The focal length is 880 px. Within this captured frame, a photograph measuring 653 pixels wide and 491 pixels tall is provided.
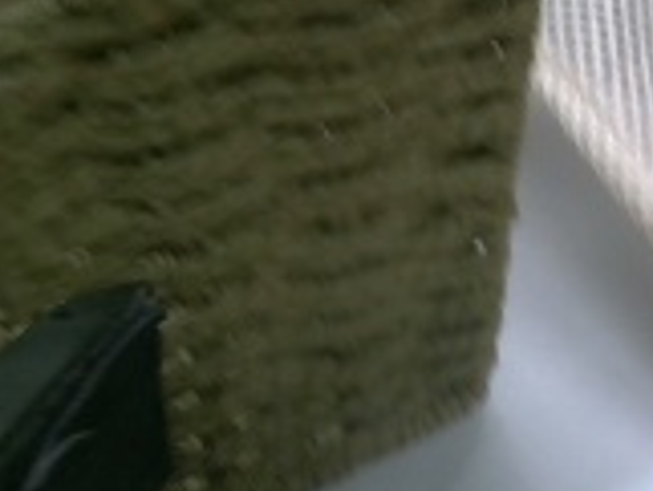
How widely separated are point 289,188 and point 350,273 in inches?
0.95

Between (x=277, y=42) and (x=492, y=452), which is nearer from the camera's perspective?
(x=277, y=42)

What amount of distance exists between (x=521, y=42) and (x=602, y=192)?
0.13 m

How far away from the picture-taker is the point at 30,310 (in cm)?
11.6

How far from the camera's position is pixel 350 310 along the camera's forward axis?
0.502 feet

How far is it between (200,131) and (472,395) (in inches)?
3.99

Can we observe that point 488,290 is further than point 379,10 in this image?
Yes

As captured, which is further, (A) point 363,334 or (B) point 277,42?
(A) point 363,334

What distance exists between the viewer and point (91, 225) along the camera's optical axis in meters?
0.12

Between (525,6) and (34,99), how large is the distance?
2.81 inches

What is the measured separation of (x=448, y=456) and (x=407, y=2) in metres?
0.11

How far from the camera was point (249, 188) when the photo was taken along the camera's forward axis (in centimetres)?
12.6

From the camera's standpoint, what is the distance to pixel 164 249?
0.406 ft

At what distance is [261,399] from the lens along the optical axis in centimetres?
15.4

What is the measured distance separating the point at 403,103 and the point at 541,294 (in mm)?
109

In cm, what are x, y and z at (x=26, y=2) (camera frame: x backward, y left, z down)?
(-9.4, 3.1, -2.5)

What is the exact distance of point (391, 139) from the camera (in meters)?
0.13

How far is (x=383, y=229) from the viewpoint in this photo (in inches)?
5.70

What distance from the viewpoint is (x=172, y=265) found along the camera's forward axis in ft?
0.41

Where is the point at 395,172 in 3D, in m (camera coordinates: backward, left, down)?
(-0.139, -0.011, -0.011)

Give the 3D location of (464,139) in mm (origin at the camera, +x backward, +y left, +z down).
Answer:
(-142, -22, -17)
